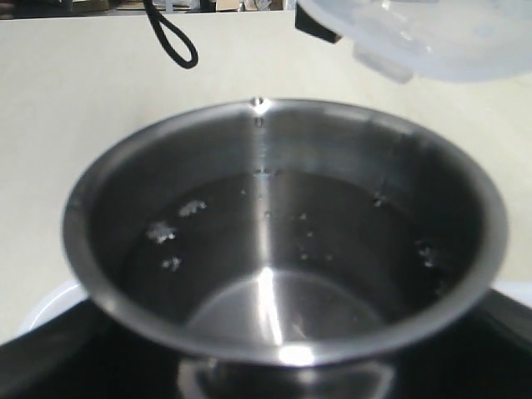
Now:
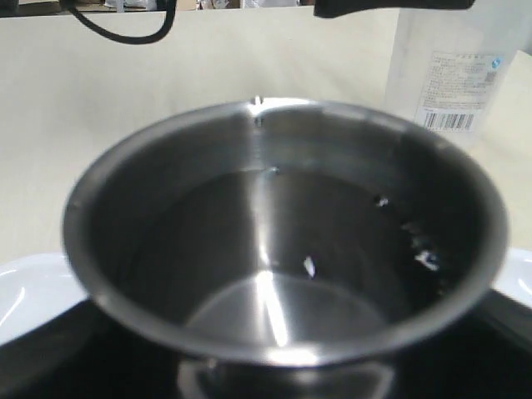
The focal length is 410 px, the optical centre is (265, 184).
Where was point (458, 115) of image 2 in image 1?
out of view
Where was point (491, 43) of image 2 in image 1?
out of view
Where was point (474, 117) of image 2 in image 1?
out of view
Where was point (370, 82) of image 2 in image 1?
[439, 89]
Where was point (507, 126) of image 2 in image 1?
out of view
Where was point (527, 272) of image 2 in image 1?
out of view
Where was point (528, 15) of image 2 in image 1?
out of view
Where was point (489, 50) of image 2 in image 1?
out of view
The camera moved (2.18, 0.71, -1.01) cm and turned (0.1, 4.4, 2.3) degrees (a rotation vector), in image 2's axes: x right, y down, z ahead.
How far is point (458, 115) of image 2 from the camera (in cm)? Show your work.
In image 1: out of view, so can't triangulate
Depth by eye ≈ 26.2 cm
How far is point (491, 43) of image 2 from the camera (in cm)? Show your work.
In image 1: out of view, so can't triangulate
Depth by eye ≈ 23.4 cm
